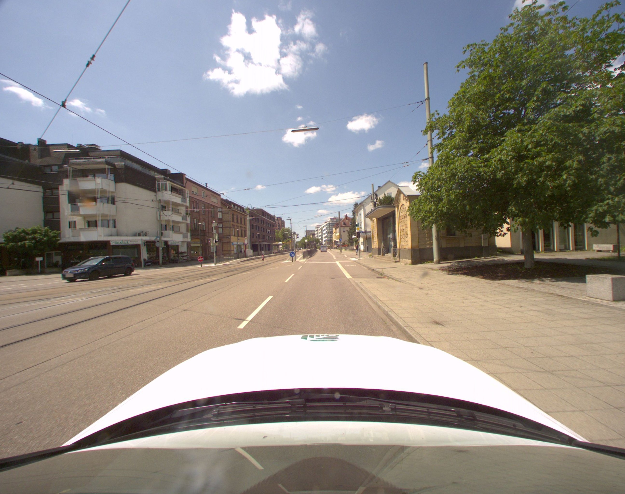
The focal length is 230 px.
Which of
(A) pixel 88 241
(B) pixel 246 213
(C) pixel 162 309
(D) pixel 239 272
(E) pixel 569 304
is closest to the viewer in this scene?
(E) pixel 569 304

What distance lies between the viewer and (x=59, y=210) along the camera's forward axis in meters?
27.9

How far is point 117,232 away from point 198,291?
26.8 metres

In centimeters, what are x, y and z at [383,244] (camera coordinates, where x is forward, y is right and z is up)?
(2270, 643, 8)

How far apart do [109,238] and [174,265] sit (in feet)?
26.5

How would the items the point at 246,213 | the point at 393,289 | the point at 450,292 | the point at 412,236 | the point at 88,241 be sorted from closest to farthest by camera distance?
the point at 450,292 → the point at 393,289 → the point at 412,236 → the point at 88,241 → the point at 246,213

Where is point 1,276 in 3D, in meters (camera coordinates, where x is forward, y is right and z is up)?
(22.40, -30.22, -2.90)

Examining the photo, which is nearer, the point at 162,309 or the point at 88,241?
the point at 162,309

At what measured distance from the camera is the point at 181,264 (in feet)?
113

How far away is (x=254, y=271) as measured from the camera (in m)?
16.5

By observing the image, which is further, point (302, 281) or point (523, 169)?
point (302, 281)

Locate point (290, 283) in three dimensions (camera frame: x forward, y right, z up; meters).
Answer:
(10.06, -1.11, -1.59)

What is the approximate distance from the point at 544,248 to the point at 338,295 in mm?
17233

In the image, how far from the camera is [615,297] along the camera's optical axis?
4.91 metres

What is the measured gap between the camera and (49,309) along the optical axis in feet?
22.8

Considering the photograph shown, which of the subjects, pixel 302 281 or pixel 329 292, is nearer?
pixel 329 292

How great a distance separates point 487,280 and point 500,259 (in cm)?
773

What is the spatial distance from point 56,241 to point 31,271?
333cm

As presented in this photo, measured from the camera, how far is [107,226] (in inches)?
1094

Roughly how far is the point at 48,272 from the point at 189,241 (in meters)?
16.1

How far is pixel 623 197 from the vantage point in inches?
231

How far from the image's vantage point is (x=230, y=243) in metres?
59.7

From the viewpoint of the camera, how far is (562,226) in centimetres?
951
